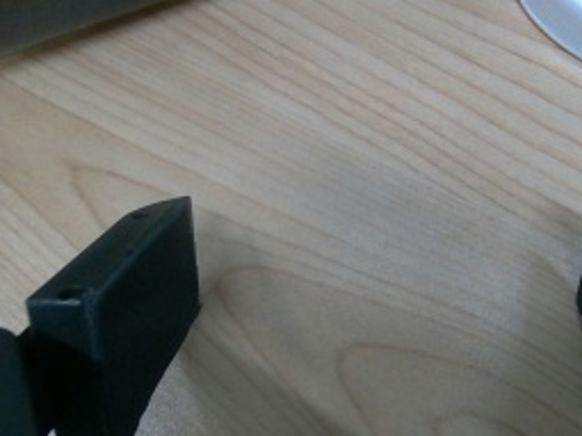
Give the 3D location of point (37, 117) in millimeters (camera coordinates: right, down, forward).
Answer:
(-63, -25, 131)

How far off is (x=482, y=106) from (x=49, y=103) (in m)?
0.111

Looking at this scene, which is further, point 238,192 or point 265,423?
point 238,192

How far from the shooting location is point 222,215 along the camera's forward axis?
0.113m

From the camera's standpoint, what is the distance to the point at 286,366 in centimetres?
9.7

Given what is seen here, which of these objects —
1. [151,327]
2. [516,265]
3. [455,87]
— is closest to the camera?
[151,327]

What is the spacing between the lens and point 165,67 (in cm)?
13.5

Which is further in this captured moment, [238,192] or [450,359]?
[238,192]

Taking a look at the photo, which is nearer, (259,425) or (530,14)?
(259,425)

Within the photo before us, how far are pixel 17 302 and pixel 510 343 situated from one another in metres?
0.101

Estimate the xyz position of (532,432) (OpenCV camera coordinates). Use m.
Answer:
(0.044, 0.039, 0.087)

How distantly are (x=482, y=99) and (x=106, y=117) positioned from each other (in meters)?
0.095

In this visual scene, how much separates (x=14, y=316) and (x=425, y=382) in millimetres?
84

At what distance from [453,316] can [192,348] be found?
0.171 ft

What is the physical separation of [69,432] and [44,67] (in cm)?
10.6

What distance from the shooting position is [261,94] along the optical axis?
0.128 metres

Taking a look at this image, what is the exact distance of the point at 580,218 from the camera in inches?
4.10

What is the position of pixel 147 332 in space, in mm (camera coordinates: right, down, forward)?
(-21, 17, 75)

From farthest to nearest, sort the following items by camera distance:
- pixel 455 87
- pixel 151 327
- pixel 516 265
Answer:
pixel 455 87 > pixel 516 265 > pixel 151 327

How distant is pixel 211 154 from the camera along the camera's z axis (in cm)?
12.1

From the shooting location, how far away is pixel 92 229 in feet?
0.376

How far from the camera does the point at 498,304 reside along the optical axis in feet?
0.321

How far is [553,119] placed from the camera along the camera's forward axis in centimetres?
11.6
